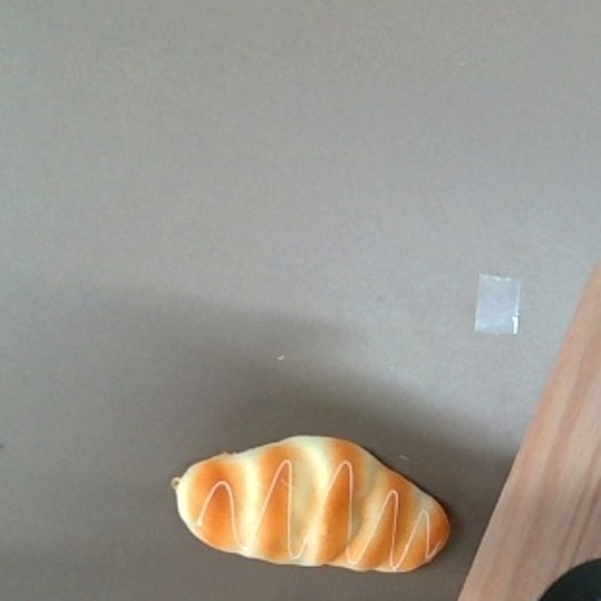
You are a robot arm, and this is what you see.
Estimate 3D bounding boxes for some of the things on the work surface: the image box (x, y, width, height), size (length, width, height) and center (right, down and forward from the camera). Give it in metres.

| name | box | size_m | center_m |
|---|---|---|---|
| toy bread loaf | [172, 437, 278, 135] | [0.130, 0.058, 0.037] | [0.007, 0.095, 0.350] |

